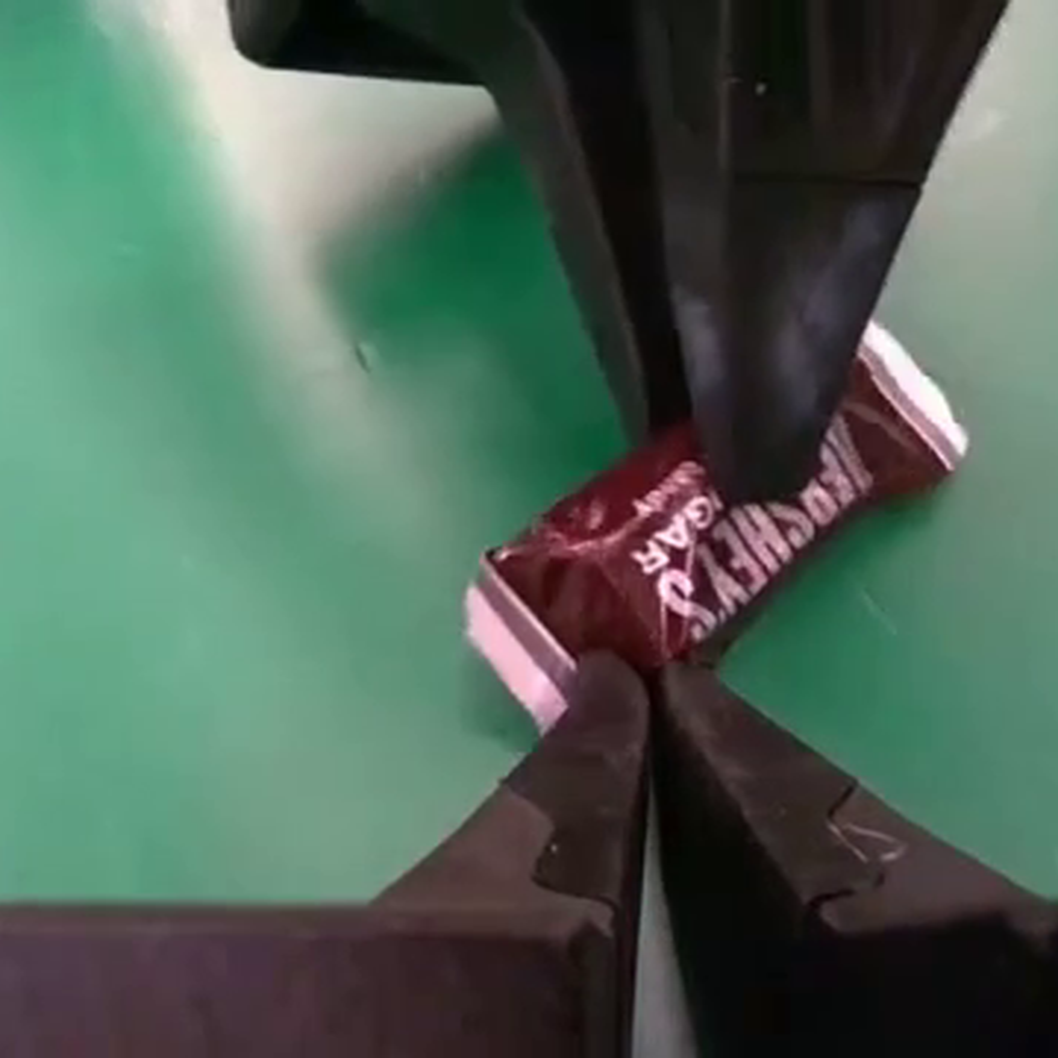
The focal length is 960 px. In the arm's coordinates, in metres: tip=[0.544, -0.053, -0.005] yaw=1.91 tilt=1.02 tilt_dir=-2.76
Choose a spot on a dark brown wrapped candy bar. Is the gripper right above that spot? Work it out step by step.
Dark brown wrapped candy bar: pixel (709, 545)
Going straight down, the gripper lands at: (652, 705)
Offset right in the picture ≈ 0.007 m
Offset up in the picture ≈ 0.011 m
Picture right, in the arm's axes = (cos(yaw), sin(yaw)) = (cos(1.91), sin(1.91)) = (-0.333, 0.943)
Picture up, in the arm's axes = (-sin(yaw), cos(yaw)) = (-0.943, -0.333)
Move = offset right × picture right + offset up × picture up = 0.007 × (-0.333, 0.943) + 0.011 × (-0.943, -0.333) = (-0.013, 0.003) m
Goal = tip + move = (0.544, -0.053) + (-0.013, 0.003) = (0.531, -0.050) m
Length of the move = √((-0.013)² + 0.003²) = 0.013 m
Lined up (within 0.02 m)? 0.013 < 0.02, so yes
